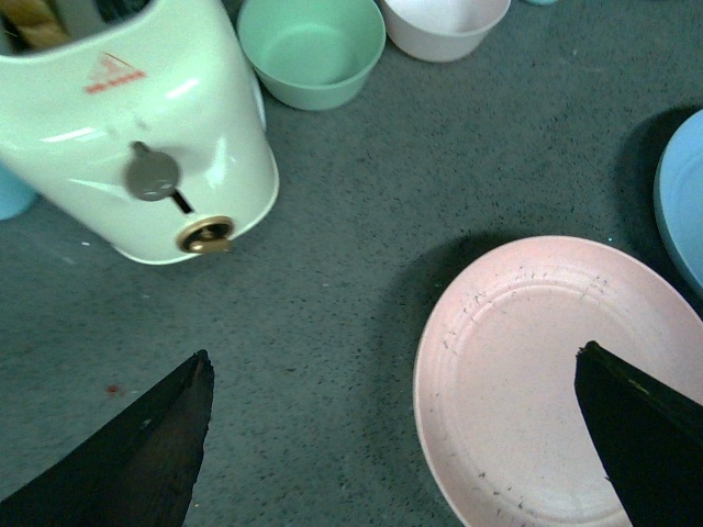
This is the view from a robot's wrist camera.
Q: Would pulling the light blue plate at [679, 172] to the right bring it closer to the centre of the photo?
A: No.
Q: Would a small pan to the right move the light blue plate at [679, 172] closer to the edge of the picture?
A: No.
